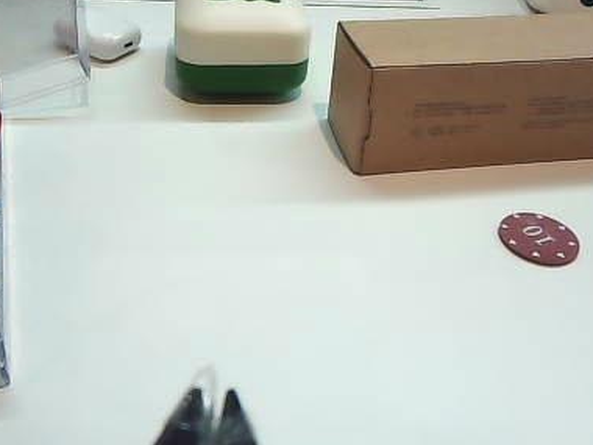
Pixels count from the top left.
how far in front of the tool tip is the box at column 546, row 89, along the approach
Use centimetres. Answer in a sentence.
To be level with the box at column 546, row 89, the gripper must still advance 29.3 centimetres.

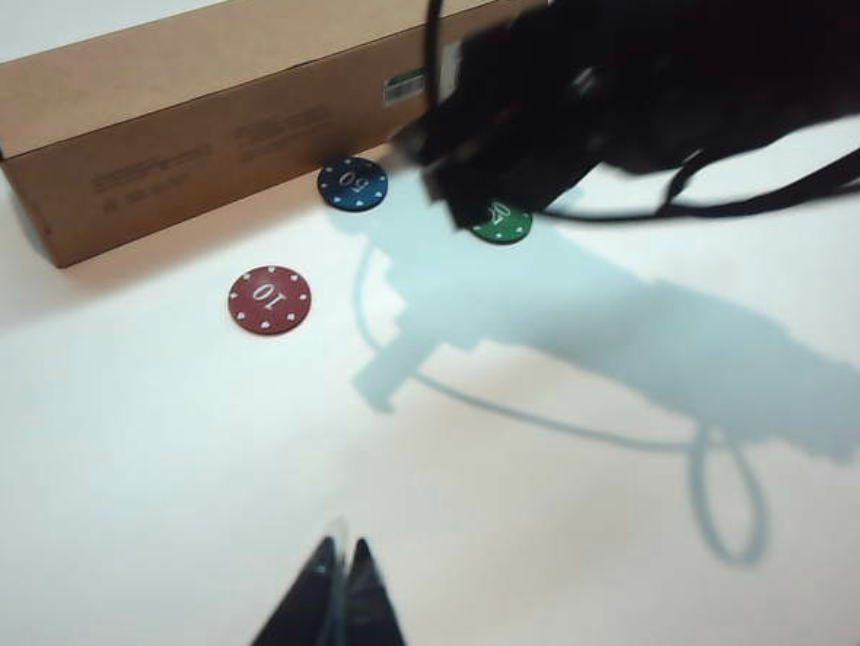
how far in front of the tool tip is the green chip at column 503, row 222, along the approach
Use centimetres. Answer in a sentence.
To be level with the green chip at column 503, row 222, the gripper must still advance 26.2 centimetres.

